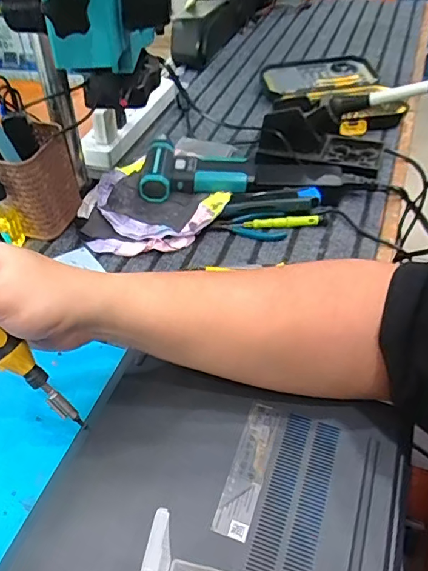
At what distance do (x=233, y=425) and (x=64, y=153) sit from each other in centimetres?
39.2

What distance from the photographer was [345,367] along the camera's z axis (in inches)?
13.85

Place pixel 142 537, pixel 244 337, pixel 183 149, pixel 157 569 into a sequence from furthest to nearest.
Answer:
pixel 183 149 > pixel 244 337 > pixel 142 537 > pixel 157 569

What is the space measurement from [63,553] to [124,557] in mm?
40

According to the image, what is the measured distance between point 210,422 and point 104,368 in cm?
12.1

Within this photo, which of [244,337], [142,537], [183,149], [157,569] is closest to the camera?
[157,569]

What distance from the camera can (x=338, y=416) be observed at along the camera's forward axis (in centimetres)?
37.3

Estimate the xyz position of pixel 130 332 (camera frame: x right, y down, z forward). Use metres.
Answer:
(-0.063, 0.036, 0.344)

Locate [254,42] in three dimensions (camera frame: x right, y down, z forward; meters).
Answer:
(0.082, -0.525, 1.114)

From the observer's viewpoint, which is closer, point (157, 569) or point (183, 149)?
point (157, 569)

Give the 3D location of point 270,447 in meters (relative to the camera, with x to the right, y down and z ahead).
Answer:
(0.042, 0.124, 0.350)

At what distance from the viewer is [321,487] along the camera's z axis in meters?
0.332

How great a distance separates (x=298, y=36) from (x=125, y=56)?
814 millimetres

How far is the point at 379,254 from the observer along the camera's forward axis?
22.37 inches

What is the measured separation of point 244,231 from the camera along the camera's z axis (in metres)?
0.585

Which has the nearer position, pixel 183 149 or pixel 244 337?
pixel 244 337

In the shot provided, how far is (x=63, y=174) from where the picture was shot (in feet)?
1.878

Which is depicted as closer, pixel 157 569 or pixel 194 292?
pixel 157 569

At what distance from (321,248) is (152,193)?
219 millimetres

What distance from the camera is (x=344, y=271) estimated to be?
1.194 feet

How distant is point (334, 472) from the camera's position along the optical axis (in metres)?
0.341

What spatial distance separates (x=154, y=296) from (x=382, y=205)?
40.5 centimetres

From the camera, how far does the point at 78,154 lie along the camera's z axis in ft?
2.055
